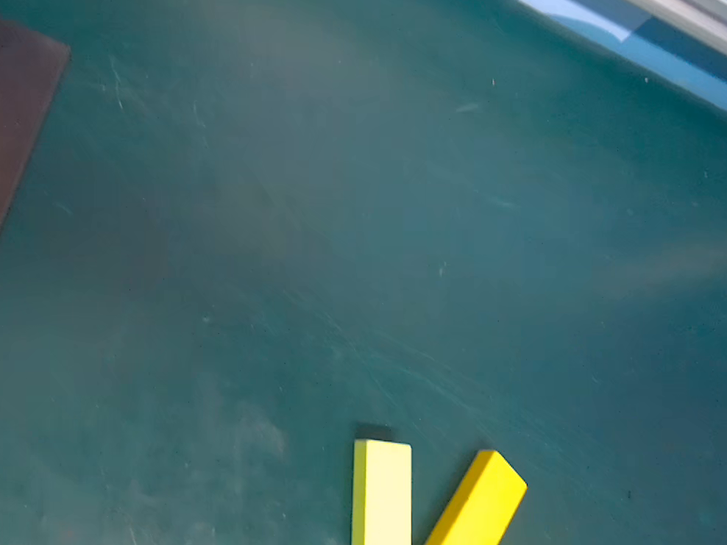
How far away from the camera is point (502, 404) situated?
36.0 cm

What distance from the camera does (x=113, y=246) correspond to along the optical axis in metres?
0.245

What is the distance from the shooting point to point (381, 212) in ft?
1.129

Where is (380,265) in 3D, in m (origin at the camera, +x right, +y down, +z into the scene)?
(0.007, -0.003, 0.334)

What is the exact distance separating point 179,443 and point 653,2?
477 millimetres

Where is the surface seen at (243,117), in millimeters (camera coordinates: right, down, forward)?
(-77, -92, 306)

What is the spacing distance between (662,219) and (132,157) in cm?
43.4

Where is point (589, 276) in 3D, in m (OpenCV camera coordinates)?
(0.159, 0.003, 0.430)

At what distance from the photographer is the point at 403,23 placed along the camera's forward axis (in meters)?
0.396

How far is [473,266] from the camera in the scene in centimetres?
37.4

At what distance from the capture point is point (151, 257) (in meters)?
0.255

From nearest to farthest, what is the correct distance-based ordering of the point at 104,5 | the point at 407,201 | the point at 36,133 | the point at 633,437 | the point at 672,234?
the point at 36,133, the point at 104,5, the point at 407,201, the point at 633,437, the point at 672,234

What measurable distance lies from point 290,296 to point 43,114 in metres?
0.172

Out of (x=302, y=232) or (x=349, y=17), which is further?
(x=349, y=17)

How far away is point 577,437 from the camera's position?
0.386 metres

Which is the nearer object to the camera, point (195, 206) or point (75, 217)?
point (75, 217)

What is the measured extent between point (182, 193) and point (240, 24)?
0.406 ft

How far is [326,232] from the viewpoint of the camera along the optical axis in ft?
1.044

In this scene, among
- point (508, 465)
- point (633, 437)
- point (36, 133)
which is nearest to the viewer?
point (36, 133)

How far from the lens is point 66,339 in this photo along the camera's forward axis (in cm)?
22.3

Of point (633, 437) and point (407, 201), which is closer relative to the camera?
point (407, 201)

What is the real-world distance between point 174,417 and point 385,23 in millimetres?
305

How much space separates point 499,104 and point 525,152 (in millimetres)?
41
